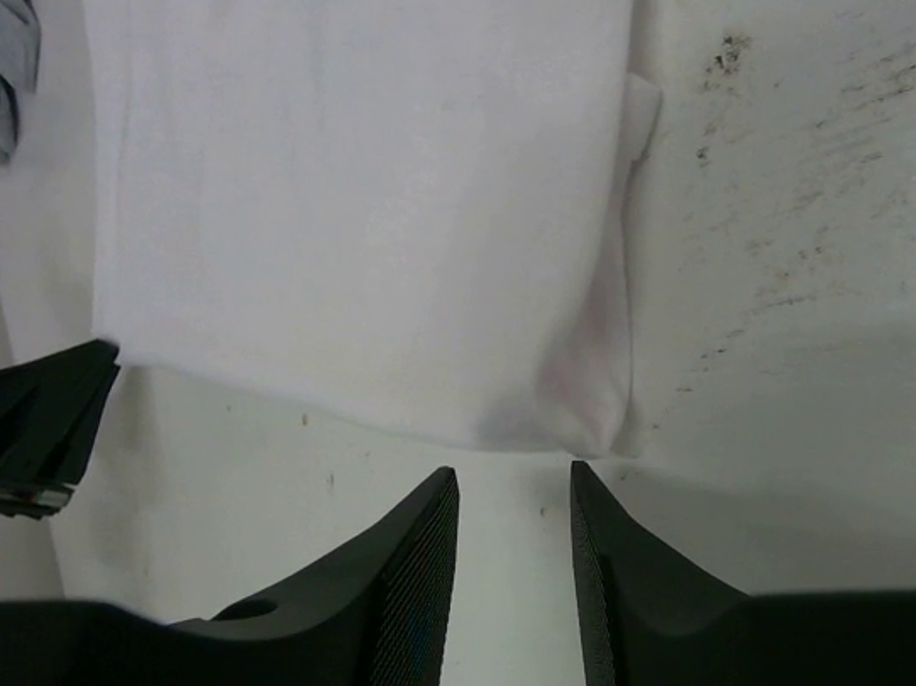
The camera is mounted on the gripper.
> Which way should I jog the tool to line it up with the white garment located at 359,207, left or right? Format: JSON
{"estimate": "left"}
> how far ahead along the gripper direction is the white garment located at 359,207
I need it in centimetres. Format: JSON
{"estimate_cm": 10.2}
